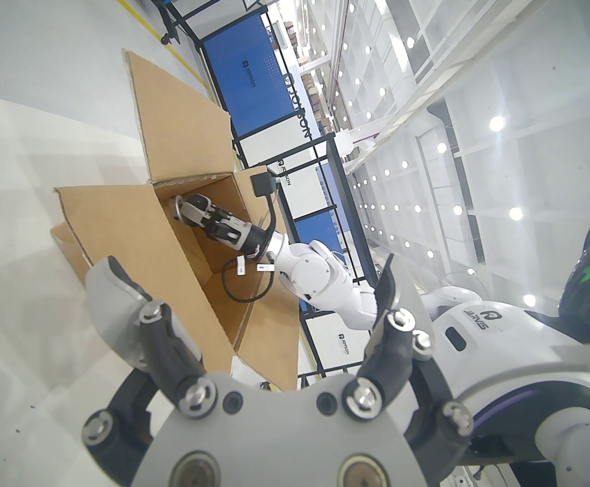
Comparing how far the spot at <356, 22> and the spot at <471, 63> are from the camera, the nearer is the spot at <471, 63>.
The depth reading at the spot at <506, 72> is 3.05m.
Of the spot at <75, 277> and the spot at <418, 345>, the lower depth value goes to the spot at <418, 345>.
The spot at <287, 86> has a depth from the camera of 3.05m.
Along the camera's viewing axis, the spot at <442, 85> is 4.02m out.
